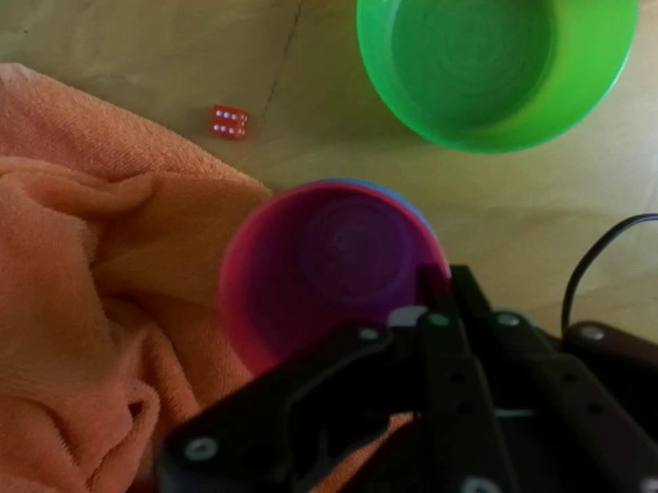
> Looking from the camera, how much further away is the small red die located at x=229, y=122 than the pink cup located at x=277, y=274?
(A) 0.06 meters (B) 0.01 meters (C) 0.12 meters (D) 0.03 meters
(A)
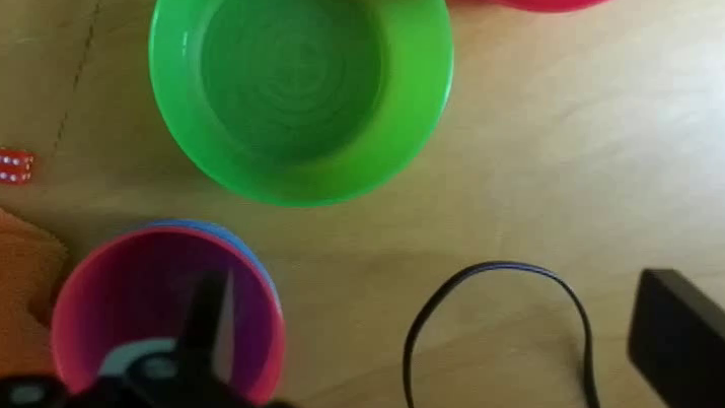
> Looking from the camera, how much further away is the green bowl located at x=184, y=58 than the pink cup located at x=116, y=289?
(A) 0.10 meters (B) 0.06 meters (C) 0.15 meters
(B)
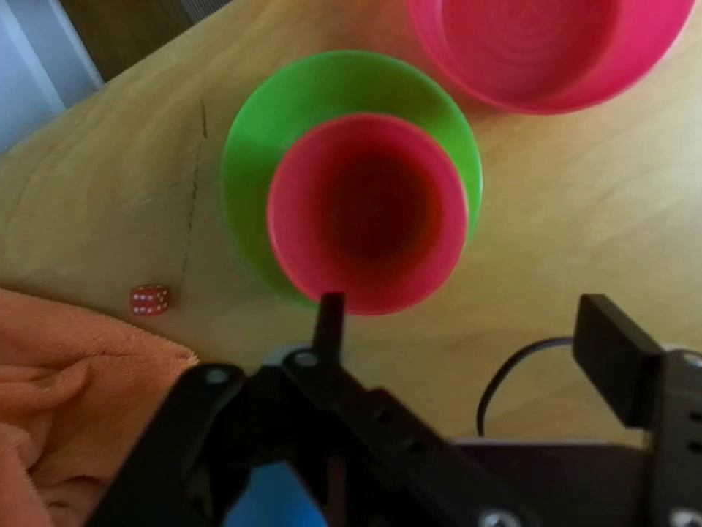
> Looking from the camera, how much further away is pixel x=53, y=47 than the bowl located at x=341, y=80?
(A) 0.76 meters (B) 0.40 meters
(A)
